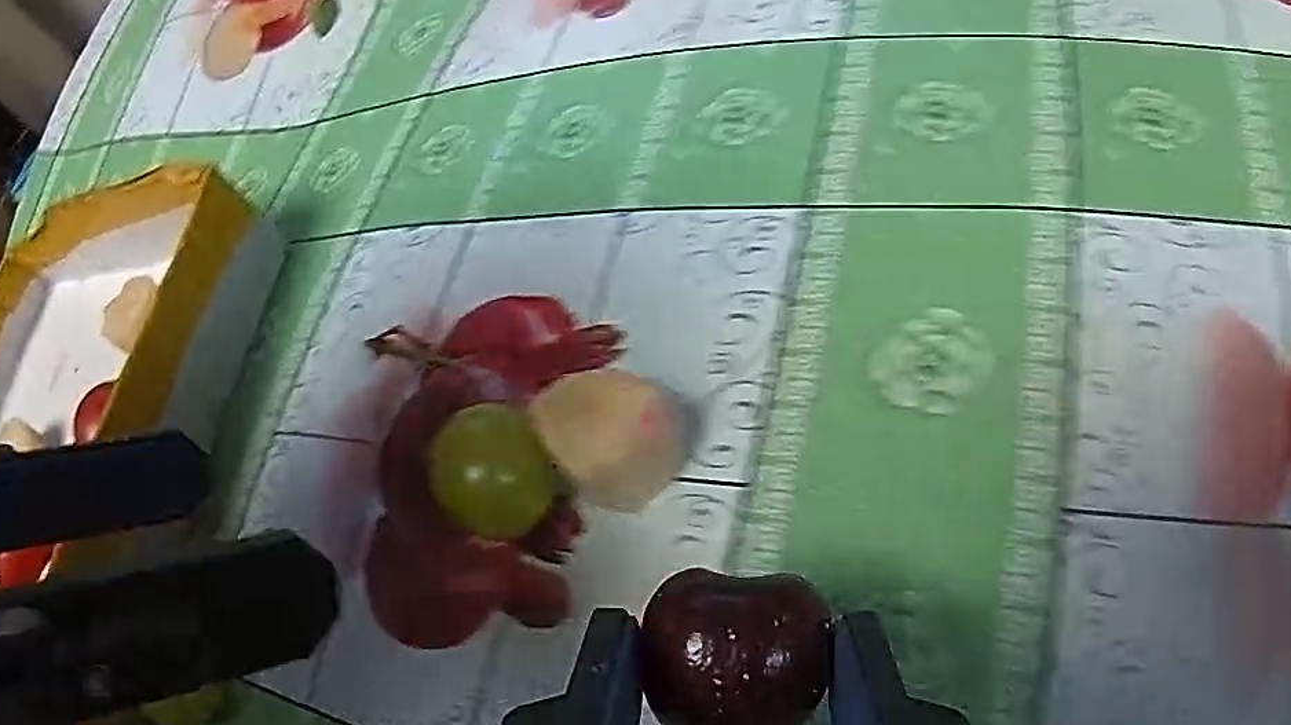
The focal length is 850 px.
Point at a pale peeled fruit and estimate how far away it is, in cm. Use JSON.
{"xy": [618, 429], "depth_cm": 16.0}
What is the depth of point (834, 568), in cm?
15.4
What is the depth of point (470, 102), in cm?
25.0
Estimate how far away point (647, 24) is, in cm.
23.8
